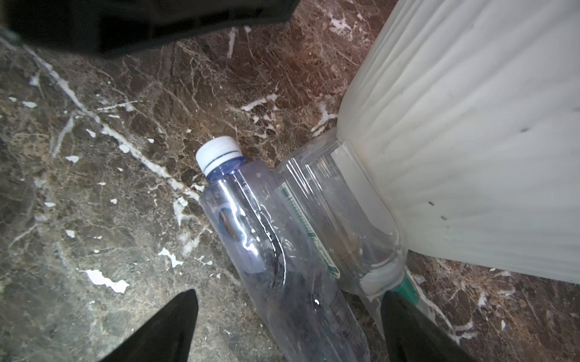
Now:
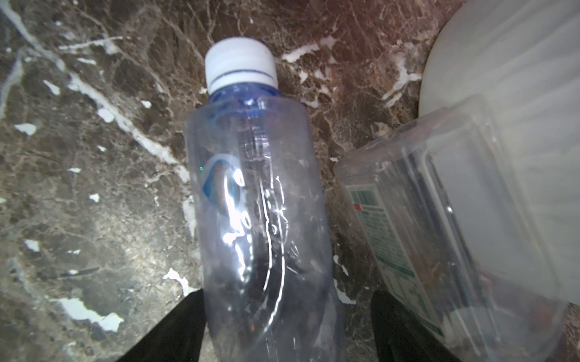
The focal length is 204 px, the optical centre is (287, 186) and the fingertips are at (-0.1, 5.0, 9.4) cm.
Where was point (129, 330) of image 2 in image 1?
[133, 292]
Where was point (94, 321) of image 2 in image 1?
[108, 285]
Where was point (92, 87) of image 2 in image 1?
[116, 132]
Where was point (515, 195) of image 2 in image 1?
[373, 183]
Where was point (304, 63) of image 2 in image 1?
[256, 111]
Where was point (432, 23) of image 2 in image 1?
[343, 81]
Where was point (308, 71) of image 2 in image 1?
[259, 116]
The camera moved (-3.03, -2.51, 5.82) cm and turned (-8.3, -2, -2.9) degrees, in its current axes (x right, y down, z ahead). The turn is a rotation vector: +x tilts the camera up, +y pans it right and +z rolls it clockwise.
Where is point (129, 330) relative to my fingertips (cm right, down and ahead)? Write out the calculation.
Match in image 1: (133, 292)
Lens distortion: small
Corrected for the turn = (133, 292) rotated by (8.3, 2, 2.9) degrees = (148, 248)
Shift in y = 248 - 330 = -82 px
Pixels from centre = 248 - 186 = 62 px
Depth = (focal length * move down - pixels from centre * move ahead) / shift = (204 * (-2.51) - 62 * 5.82) / (-82) = (-512.04 - 360.84) / (-82) = -872.88 / (-82) = 10.6 cm
Right of the camera: about -8.3 cm
Down from the camera: about 7.0 cm
From the fingertips = (right, down, depth) - fingertips = (-8.3, 7.0, 10.6) - (-0.1, 5.0, 9.4) = (-8.2, 2.0, 1.2) cm
If I closed now, would that point be between the fingertips? no
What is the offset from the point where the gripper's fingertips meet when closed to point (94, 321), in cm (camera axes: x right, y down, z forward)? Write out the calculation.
Match in image 1: (108, 285)
Lens distortion: small
Corrected for the turn = (108, 285) rotated by (8.3, 2, 2.9) degrees = (125, 240)
Shift in y = 240 - 321 = -81 px
Pixels from centre = 240 - 186 = 54 px
Depth = (focal length * move down - pixels from centre * move ahead) / shift = (204 * (-2.51) - 54 * 5.82) / (-81) = (-512.04 - 314.28) / (-81) = -826.32 / (-81) = 10.2 cm
Right of the camera: about -9.7 cm
Down from the camera: about 6.3 cm
From the fingertips = (right, down, depth) - fingertips = (-9.7, 6.3, 10.2) - (-0.1, 5.0, 9.4) = (-9.6, 1.3, 0.8) cm
If I closed now, would that point be between the fingertips? no
